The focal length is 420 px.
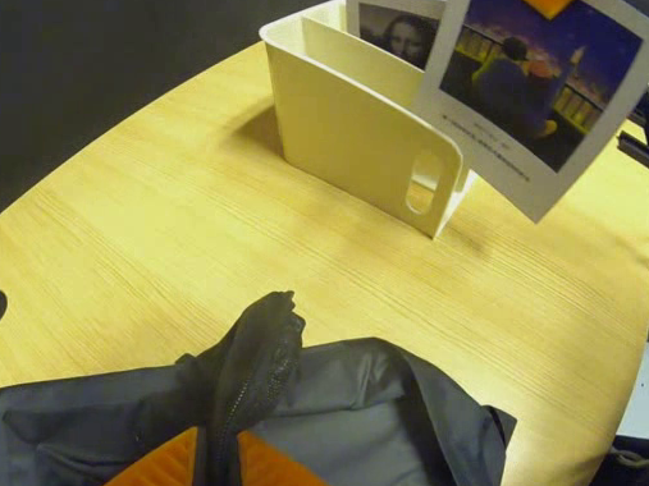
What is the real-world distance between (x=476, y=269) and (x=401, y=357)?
17.4 cm

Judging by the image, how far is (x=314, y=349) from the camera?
30.8 centimetres

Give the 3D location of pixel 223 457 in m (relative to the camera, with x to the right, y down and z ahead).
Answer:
(-0.028, 0.077, 0.110)

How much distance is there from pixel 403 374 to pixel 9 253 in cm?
47.3

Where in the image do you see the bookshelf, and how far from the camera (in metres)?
(347,127), 0.398 metres

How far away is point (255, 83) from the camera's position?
2.051 ft

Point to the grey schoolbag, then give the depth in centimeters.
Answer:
(385, 434), 27.8 centimeters

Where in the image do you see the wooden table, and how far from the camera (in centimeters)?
[155,229], 43.3 centimeters

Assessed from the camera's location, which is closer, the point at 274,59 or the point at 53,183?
the point at 274,59

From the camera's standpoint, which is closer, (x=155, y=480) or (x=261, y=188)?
(x=155, y=480)

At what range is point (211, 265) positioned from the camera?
1.332 feet

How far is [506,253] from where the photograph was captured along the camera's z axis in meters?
0.444

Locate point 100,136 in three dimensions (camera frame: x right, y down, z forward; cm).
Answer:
(-32.3, -19.2, 52.8)

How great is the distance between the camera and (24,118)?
38.7cm

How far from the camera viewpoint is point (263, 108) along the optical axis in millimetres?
582

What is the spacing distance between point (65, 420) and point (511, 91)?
0.448m

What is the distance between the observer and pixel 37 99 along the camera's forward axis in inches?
15.27

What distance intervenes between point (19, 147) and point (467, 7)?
0.531 m

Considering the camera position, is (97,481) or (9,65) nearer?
(97,481)

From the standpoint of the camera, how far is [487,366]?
0.354 metres
